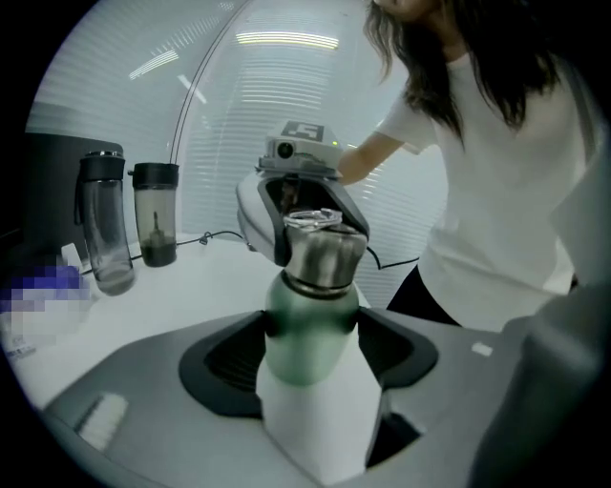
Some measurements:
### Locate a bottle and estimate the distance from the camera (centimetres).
(310, 334), 8.7 cm

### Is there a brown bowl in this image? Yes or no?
No

